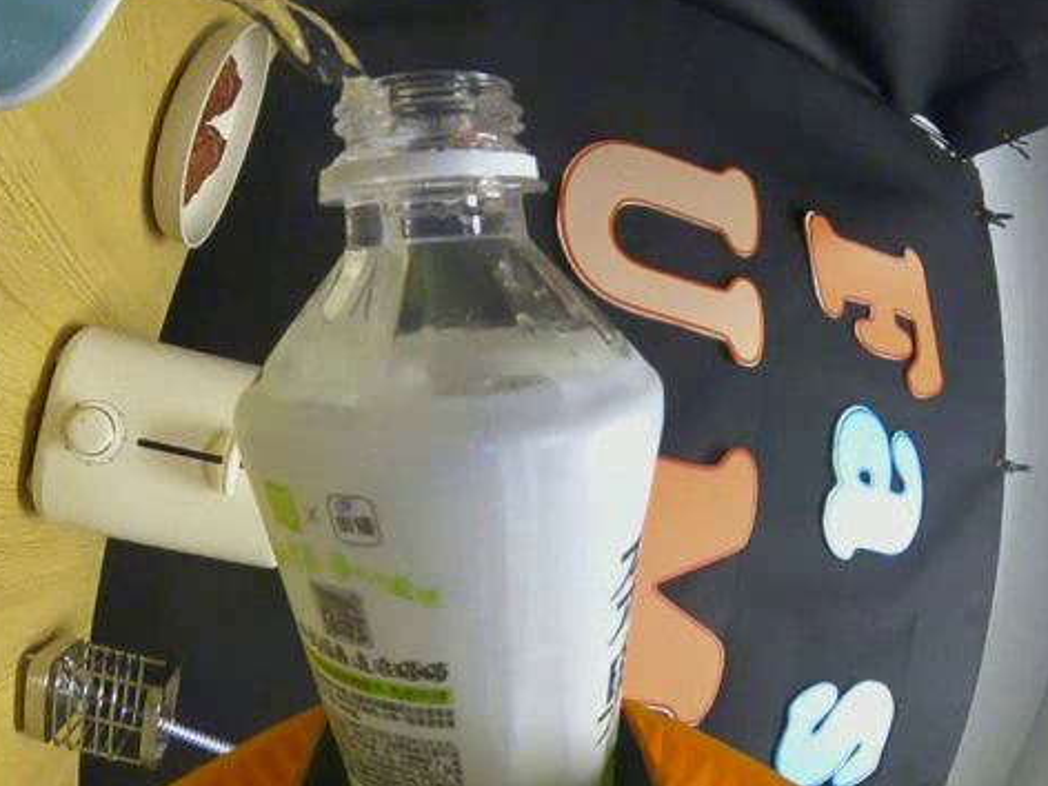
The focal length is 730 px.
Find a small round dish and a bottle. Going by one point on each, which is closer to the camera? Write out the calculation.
Small round dish: at (194, 136), depth ≈ 36.1 cm
Bottle: at (451, 407), depth ≈ 7.8 cm
Comparison: 7.8 < 36.1
Closer: bottle
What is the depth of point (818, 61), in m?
1.101
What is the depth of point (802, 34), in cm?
103.7
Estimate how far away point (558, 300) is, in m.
0.092
